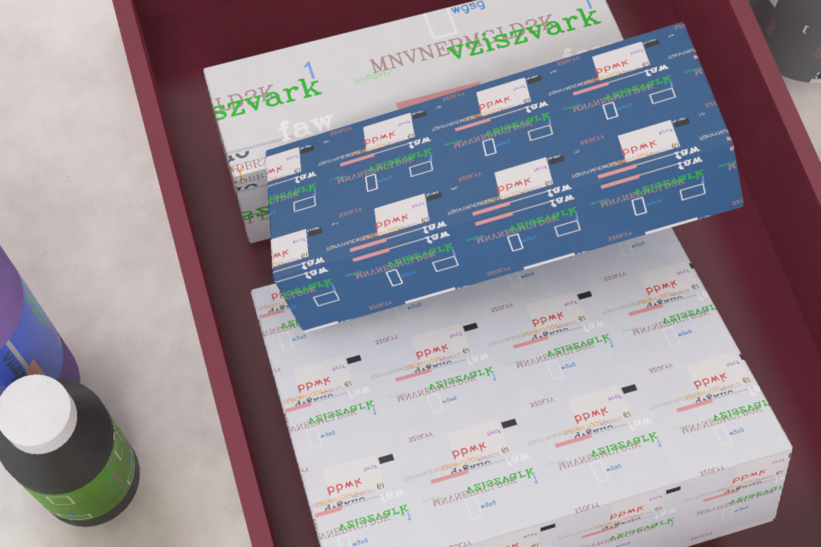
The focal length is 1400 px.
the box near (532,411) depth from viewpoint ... 594 millimetres.
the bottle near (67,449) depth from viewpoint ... 582 millimetres.
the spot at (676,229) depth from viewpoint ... 724 millimetres.
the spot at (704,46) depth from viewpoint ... 741 millimetres.
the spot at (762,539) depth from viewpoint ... 665 millimetres.
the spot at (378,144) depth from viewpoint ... 637 millimetres.
